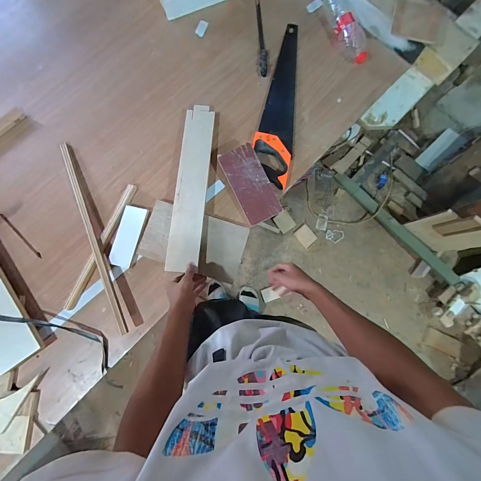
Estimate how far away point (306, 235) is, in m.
1.444
